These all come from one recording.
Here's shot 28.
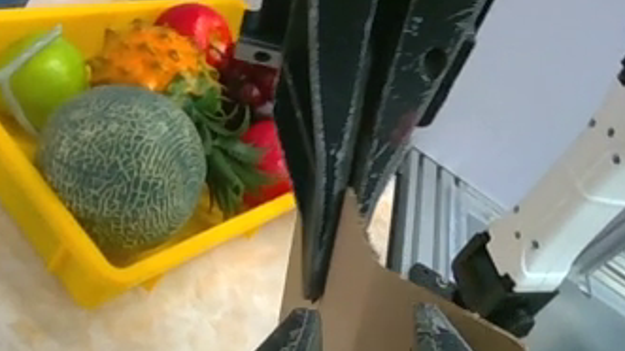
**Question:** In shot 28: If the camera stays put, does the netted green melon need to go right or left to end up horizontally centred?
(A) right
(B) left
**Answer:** A

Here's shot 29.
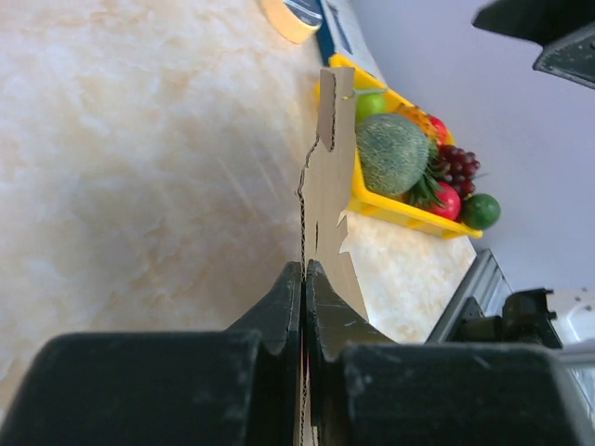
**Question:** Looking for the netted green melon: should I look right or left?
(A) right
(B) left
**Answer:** A

